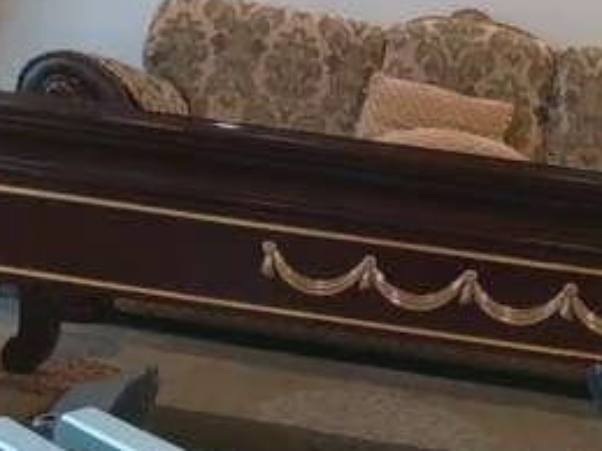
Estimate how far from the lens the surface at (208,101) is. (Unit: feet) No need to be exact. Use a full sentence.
The surface at (208,101) has a depth from the camera of 9 feet.
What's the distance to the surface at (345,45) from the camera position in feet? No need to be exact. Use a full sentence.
The photo places the surface at (345,45) at a depth of 9 feet.
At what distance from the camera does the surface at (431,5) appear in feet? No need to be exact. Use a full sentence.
The depth of the surface at (431,5) is 10 feet.
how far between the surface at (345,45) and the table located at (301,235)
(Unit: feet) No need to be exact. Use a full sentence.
Between the surface at (345,45) and the table located at (301,235), the distance is 6 feet.
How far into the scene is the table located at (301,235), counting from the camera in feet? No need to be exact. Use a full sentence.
From where the picture was taken, the table located at (301,235) is about 3 feet away.
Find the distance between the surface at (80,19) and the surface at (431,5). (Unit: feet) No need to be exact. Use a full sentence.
A string stretched from the surface at (80,19) to the surface at (431,5) would measure 4 feet.
